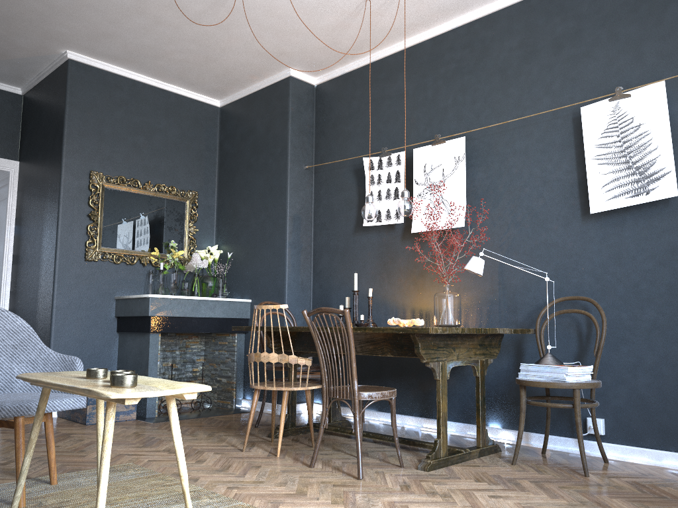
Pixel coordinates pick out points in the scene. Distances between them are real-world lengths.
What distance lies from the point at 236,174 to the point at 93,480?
3499 millimetres

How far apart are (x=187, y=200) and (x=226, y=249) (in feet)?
1.96

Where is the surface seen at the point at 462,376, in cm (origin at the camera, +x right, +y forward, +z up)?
(86, 407, -78)

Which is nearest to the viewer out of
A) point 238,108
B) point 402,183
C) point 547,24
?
point 547,24

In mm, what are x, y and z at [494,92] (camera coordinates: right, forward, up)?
(1080, 4082, 1191)

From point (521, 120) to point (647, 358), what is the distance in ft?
5.57

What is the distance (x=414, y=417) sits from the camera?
4.28 m

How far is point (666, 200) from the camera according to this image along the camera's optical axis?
3252 millimetres

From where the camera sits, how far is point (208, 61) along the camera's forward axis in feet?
16.6

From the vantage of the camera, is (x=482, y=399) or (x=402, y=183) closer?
(x=482, y=399)

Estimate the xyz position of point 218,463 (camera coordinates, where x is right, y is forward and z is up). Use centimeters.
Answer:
(-63, 310, -106)

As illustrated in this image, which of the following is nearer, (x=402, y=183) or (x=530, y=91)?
(x=530, y=91)

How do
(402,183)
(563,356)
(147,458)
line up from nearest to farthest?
(147,458)
(563,356)
(402,183)

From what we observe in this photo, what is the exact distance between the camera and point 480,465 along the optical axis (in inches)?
122

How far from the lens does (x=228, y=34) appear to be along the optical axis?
15.1 feet

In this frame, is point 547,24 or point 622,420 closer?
point 622,420

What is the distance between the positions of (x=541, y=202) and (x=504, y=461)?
1624mm

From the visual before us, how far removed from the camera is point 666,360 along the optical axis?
10.4 feet

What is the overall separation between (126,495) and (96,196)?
3.16m

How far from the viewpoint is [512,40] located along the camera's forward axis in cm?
402

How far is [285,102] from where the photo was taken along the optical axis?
5.24m

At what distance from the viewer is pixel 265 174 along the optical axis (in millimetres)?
5344

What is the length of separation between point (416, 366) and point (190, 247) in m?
2.54
